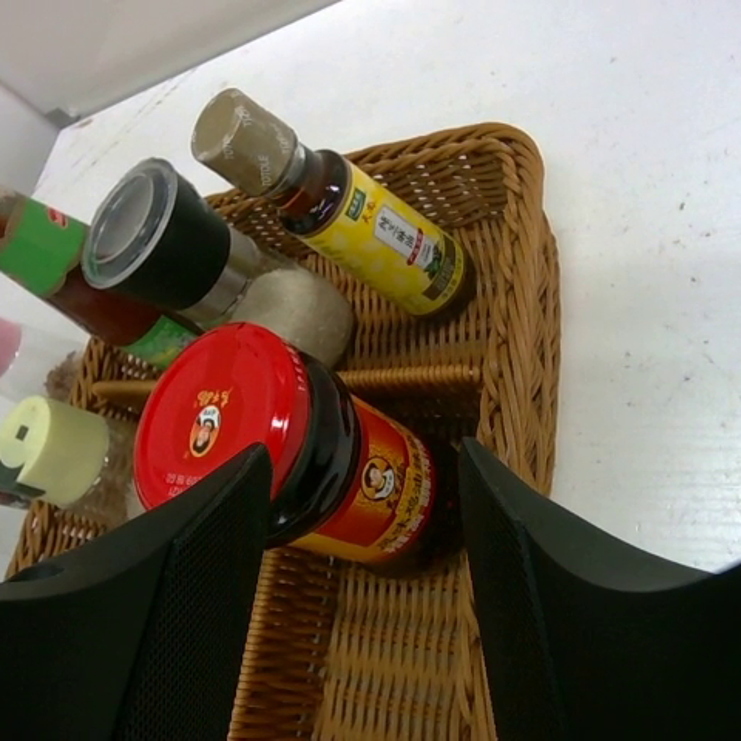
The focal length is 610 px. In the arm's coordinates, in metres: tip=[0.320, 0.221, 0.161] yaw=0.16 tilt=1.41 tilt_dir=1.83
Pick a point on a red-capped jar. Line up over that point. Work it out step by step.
Red-capped jar: at (235, 417)
Going straight down, the gripper lands at: (547, 559)
Error right in the image: about -0.042 m
Error up in the image: about 0.019 m
Image right, in the arm's axes = (cos(yaw), sin(yaw)) = (cos(0.16), sin(0.16)) = (0.987, 0.159)
Image up, in the arm's axes = (-sin(yaw), cos(yaw)) = (-0.159, 0.987)
Move = error right * image right + error up * image up = -0.042 * (0.987, 0.159) + 0.019 * (-0.159, 0.987) = (-0.044, 0.012) m
New position = tip + move = (0.320, 0.221) + (-0.044, 0.012) = (0.276, 0.233) m
Distance to move = sqrt((-0.044)^2 + 0.012^2) = 0.046 m
Already lined up (within 0.02 m)? 0.046 >= 0.02, so no
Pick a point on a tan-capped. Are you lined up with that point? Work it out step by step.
Tan-capped: at (246, 139)
Going straight down, the gripper lands at: (547, 559)
Error right in the image: about -0.034 m
Error up in the image: about 0.113 m
Image right, in the arm's axes = (cos(yaw), sin(yaw)) = (cos(0.16), sin(0.16)) = (0.987, 0.159)
Image up, in the arm's axes = (-sin(yaw), cos(yaw)) = (-0.159, 0.987)
Move = error right * image right + error up * image up = -0.034 * (0.987, 0.159) + 0.113 * (-0.159, 0.987) = (-0.052, 0.106) m
New position = tip + move = (0.320, 0.221) + (-0.052, 0.106) = (0.268, 0.327) m
Distance to move = sqrt((-0.052)^2 + 0.106^2) = 0.118 m
Lined up (within 0.02 m)? 0.118 >= 0.02, so no
